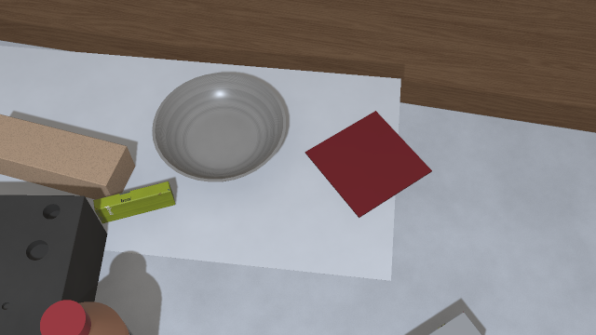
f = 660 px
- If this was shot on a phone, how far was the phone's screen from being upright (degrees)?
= 58
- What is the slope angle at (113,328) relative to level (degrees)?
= 59
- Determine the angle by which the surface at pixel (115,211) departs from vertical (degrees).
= 0
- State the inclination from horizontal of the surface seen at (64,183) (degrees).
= 90
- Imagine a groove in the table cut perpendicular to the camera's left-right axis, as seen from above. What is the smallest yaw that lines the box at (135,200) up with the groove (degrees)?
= 75
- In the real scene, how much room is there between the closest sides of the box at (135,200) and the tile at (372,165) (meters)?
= 0.140
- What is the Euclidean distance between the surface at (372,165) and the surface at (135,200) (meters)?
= 0.236
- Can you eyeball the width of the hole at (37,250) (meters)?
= 0.018
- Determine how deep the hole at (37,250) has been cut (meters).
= 0.008
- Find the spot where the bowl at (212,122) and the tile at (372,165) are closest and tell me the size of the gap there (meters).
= 0.032
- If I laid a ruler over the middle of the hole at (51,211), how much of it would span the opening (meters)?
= 0.015
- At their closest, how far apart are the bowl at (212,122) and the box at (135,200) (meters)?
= 0.012
